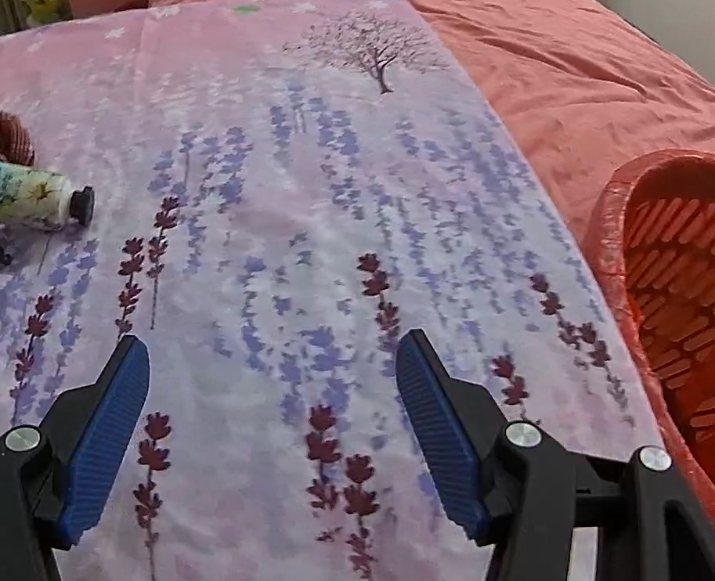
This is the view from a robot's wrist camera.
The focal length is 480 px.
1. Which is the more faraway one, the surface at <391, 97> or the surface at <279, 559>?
The surface at <391, 97>.
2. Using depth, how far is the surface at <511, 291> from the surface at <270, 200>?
10.5cm.
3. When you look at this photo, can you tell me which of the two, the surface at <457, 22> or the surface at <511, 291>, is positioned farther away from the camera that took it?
The surface at <457, 22>.
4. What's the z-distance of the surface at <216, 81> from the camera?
25.8cm.
